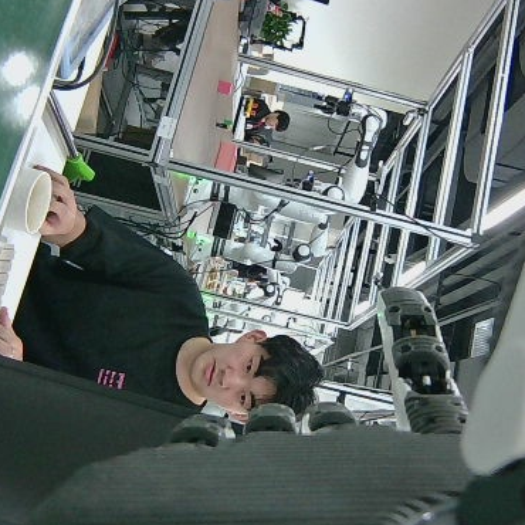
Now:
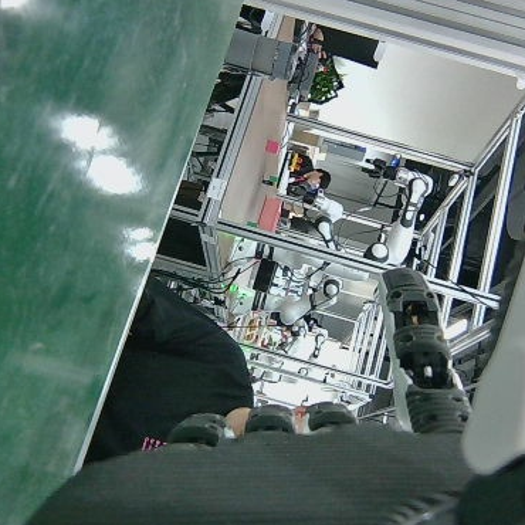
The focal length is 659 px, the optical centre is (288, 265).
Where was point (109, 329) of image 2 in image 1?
out of view
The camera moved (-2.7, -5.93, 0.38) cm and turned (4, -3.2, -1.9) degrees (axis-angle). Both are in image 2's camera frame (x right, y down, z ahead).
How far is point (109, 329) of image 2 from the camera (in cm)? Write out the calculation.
Match in image 1: out of view, so can't triangulate
Depth ≈ 26.4 cm
